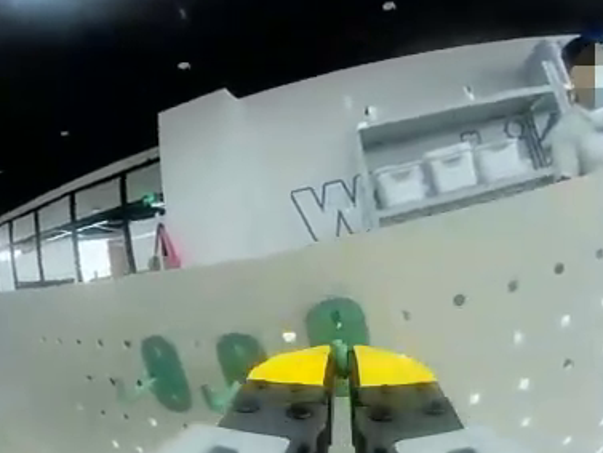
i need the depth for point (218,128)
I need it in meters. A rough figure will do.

2.8

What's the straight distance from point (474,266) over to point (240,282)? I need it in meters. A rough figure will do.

0.1

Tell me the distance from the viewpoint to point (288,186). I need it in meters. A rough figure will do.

2.8

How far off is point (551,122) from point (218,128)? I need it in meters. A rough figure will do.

2.9

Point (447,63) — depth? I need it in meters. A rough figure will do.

2.5

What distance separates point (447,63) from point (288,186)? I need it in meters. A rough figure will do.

1.7

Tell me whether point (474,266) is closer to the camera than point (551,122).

yes

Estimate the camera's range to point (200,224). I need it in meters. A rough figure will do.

2.8

